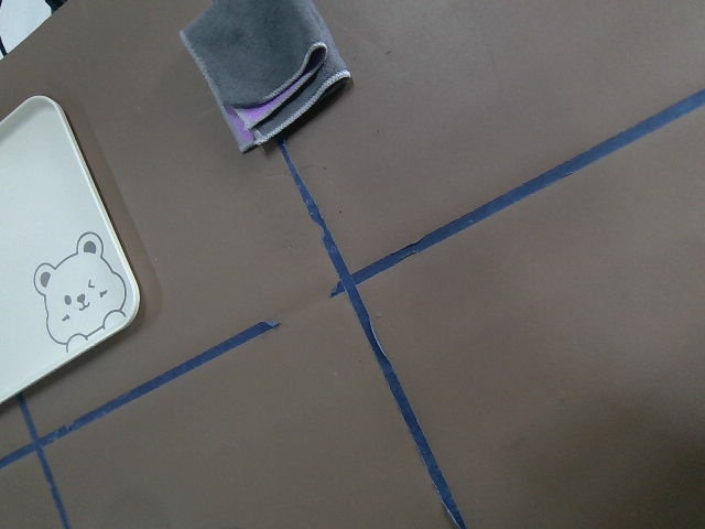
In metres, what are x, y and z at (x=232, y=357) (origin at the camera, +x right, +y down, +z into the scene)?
(-0.111, 0.087, 0.470)

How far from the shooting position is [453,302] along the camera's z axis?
1.332 feet

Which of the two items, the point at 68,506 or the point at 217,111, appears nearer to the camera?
the point at 217,111

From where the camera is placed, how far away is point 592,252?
0.374 metres

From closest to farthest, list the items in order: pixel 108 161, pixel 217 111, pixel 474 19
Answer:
1. pixel 474 19
2. pixel 217 111
3. pixel 108 161

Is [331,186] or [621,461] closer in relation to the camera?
[621,461]

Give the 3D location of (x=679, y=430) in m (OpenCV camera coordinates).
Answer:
(0.228, 0.117, 0.355)

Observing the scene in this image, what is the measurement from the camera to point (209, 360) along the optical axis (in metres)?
0.477

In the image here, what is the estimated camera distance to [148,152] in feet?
1.645

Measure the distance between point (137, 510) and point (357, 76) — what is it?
0.464m

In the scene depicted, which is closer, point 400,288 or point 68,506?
point 400,288

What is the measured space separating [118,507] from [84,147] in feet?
1.211

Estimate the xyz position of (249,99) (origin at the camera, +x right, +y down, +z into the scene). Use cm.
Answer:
(-9.2, -14.4, 44.8)

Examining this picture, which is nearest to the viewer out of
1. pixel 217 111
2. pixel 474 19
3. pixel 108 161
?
pixel 474 19

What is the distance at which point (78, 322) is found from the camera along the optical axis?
525 mm

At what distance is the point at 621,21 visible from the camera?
0.369 metres

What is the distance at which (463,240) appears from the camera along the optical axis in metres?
0.404

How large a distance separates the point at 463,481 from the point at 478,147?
0.264 m

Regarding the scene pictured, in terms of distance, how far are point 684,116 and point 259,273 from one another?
0.353 metres

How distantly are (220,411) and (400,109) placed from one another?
1.033 ft

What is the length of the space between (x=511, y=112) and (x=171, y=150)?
31.5 cm

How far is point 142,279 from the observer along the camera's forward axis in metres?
0.502

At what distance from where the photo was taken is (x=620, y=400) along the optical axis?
14.46 inches
